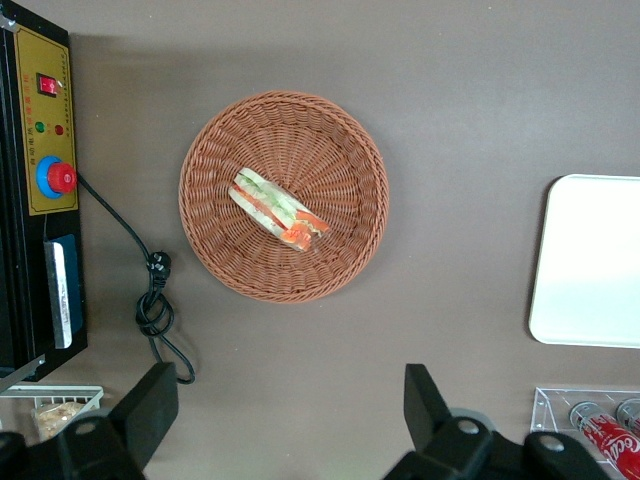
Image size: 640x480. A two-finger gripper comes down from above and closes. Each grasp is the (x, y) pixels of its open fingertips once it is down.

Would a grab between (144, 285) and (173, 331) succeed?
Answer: Yes

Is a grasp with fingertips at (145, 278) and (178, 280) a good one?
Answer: Yes

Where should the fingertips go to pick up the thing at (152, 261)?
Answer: [[134, 300], [177, 301]]

